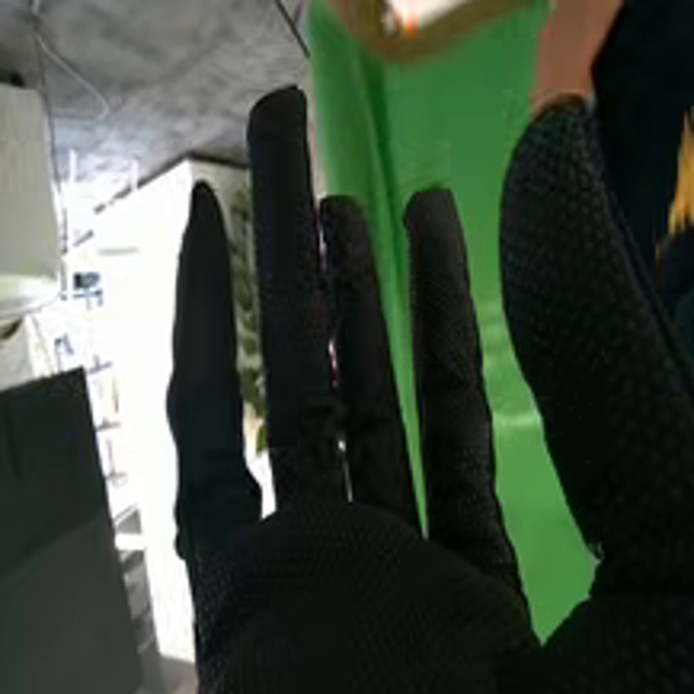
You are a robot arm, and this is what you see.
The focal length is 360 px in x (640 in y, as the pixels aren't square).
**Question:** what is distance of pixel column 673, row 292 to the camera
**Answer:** approximately 524 mm

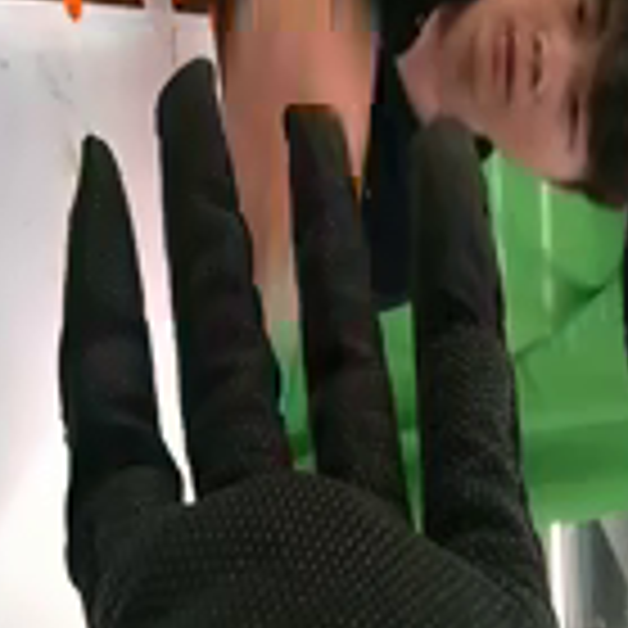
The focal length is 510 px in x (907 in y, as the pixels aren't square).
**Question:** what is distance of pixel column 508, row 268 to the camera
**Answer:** approximately 1344 mm

